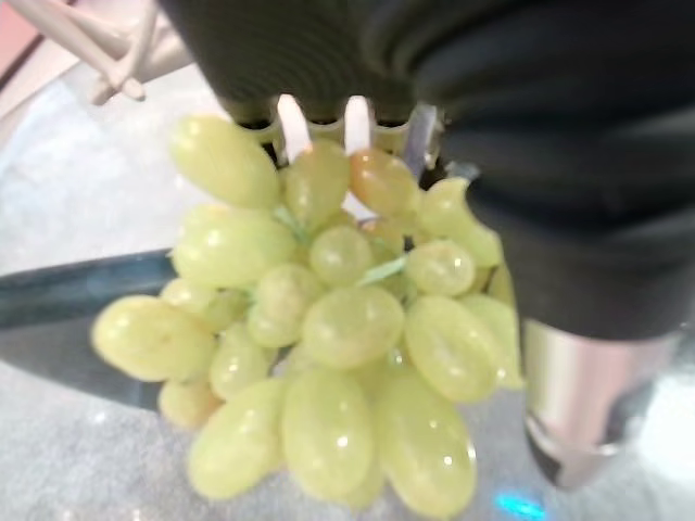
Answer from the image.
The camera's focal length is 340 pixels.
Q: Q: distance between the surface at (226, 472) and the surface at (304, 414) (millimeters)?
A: 27
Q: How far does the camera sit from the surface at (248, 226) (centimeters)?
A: 10.1
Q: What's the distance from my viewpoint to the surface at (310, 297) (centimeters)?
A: 10.5
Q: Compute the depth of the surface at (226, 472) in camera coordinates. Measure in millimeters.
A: 91
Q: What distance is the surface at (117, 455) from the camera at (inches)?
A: 19.2
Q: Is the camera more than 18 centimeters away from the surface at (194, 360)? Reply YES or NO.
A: NO
